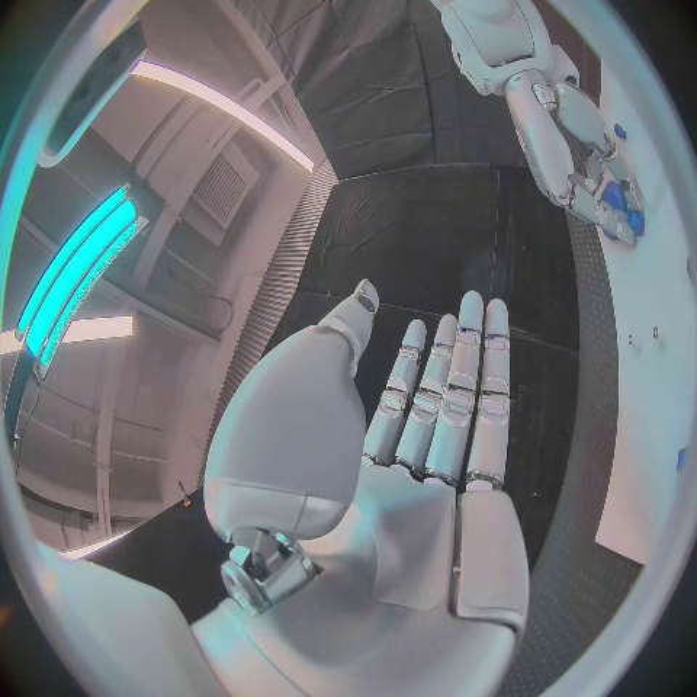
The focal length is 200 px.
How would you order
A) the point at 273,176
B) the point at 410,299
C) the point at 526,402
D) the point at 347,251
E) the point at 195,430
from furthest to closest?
1. the point at 273,176
2. the point at 195,430
3. the point at 347,251
4. the point at 410,299
5. the point at 526,402

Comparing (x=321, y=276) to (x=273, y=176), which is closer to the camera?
(x=321, y=276)

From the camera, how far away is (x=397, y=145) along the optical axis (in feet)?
3.059

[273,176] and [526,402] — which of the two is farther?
[273,176]

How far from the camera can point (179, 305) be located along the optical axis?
1.200 m

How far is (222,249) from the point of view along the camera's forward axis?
152.9 centimetres

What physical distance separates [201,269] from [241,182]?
85.3 cm

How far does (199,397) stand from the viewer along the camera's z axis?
1.438m

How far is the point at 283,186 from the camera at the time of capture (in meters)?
1.797

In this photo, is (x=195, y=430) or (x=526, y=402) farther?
(x=195, y=430)

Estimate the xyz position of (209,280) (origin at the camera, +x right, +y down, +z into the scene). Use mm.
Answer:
(-1250, -495, 1437)

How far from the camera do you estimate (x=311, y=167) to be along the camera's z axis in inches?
68.49

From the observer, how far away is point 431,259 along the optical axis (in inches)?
31.46

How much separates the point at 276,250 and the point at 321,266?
0.739 m

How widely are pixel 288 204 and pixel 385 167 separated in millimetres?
1127

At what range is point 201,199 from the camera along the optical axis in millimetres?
1331

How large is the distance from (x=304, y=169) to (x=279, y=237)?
28.41 inches

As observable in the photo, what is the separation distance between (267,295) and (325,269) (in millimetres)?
621

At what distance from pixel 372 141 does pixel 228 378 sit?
1771mm

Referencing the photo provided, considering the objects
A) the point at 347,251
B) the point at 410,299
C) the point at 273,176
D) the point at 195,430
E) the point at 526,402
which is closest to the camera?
the point at 526,402

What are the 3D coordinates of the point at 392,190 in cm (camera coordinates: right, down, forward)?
(24.6, -76.5, 101.7)

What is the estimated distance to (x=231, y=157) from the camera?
4.544 feet

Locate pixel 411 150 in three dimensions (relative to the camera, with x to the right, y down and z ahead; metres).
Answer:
(0.360, -0.965, 0.919)
